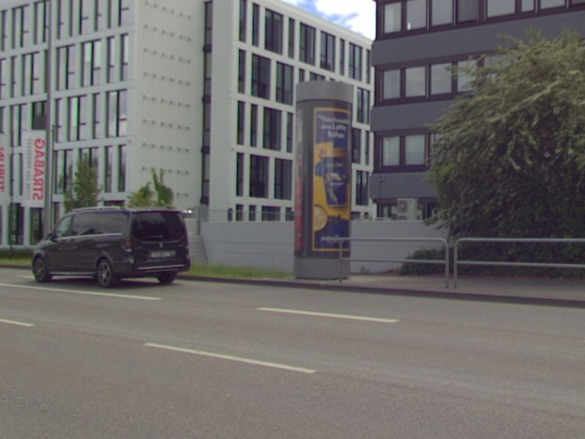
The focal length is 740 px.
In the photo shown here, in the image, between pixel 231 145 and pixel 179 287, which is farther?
pixel 231 145

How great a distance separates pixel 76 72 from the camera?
5213 cm

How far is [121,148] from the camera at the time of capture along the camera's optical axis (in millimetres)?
49669

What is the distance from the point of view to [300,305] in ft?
43.5

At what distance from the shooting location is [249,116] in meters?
52.8

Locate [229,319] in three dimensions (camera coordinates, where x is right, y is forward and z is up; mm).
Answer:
(-949, 11645, -1505)

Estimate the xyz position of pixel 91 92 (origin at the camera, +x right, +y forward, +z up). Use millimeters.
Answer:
(-13194, 51048, 8216)

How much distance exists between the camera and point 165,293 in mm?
16723

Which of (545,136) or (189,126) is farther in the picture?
(189,126)

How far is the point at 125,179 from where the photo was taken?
48687 millimetres

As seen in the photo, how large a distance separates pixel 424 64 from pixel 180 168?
21.5 m

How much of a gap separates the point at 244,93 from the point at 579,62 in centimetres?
3772

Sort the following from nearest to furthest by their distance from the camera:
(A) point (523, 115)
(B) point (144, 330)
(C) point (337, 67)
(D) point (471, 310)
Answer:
(B) point (144, 330) < (D) point (471, 310) < (A) point (523, 115) < (C) point (337, 67)

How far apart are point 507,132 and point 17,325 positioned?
10773mm

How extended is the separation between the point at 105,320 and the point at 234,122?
40307mm

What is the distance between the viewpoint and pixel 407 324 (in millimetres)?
10359

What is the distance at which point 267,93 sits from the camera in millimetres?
54681

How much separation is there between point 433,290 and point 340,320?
400 cm

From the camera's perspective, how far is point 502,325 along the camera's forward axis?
984 centimetres

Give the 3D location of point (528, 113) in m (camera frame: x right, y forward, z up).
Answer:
(5.21, 15.86, 2.28)

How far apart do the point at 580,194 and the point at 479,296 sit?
489 centimetres

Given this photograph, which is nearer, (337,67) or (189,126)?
(189,126)

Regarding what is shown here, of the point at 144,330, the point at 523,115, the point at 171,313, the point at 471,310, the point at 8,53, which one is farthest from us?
the point at 8,53
